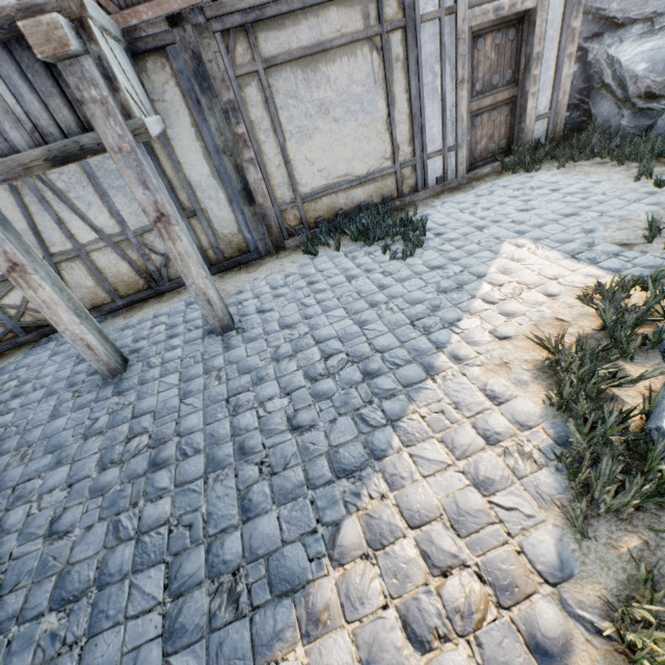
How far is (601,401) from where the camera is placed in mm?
2174

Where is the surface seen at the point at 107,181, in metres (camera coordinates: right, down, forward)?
(-3.02, -2.03, 4.47)

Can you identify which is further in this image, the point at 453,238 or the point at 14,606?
the point at 453,238

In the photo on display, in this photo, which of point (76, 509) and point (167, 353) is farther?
point (167, 353)

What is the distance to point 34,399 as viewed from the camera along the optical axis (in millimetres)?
4004

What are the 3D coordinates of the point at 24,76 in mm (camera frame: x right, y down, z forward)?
(-2338, -1944, 2523)

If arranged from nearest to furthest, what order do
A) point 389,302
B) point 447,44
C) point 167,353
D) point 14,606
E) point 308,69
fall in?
point 14,606 < point 389,302 < point 167,353 < point 308,69 < point 447,44

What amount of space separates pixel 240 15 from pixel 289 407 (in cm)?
467

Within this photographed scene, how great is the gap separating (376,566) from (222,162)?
5.05 meters

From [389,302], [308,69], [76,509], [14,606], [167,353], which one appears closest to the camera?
[14,606]

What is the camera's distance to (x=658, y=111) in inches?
209

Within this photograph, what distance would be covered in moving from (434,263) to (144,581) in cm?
413

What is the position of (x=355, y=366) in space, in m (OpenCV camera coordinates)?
(0.22, 0.32, 3.17)

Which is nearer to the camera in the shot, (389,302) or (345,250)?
(389,302)

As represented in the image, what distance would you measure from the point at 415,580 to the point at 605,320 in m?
2.45

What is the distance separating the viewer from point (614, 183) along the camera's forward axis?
15.7 ft

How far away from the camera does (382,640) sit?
5.43 feet

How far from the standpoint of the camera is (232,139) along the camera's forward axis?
4.64m

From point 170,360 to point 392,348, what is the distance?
2626 mm

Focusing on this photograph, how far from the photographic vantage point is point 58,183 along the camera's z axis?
4.32m

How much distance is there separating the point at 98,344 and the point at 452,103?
6.18 meters

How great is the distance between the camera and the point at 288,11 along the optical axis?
13.5 feet

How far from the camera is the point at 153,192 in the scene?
10.2 ft
